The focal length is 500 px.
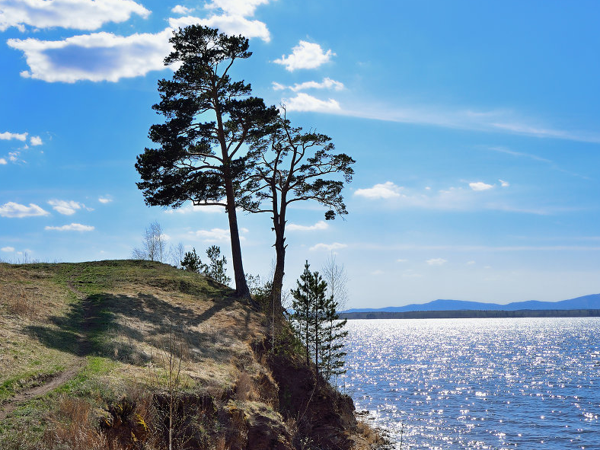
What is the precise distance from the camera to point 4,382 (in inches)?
496

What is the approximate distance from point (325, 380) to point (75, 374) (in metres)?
16.6

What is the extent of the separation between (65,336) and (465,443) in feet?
72.6

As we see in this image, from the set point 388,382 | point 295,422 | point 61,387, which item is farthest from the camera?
point 388,382

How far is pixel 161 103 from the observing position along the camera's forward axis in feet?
107

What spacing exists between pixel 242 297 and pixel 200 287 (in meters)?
3.26

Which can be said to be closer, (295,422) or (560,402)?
(295,422)

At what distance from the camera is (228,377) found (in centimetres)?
1708

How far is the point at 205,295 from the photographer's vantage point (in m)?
33.3

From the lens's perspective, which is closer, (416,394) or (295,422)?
(295,422)

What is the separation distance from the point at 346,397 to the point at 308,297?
239 inches

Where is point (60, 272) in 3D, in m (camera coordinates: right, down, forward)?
(-18.11, 3.54, 35.41)

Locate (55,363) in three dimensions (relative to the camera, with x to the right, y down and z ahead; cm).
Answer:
(-815, 462, 1547)

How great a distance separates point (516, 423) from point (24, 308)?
30485 millimetres

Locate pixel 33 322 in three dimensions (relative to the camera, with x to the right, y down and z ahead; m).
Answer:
(-11.74, 4.27, 20.33)

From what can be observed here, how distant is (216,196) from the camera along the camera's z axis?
34.3 meters

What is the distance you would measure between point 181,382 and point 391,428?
68.9 feet

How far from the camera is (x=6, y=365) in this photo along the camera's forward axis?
46.4 ft

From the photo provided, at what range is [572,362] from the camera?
75023mm

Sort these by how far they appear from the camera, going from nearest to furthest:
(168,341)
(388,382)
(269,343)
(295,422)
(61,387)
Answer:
(61,387), (295,422), (168,341), (269,343), (388,382)

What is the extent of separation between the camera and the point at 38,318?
21.1 m

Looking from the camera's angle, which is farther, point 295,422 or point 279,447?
point 295,422

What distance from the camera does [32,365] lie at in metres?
14.8
